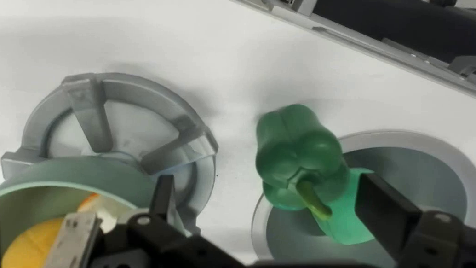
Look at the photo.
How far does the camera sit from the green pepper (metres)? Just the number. 0.166
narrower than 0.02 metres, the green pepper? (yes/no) no
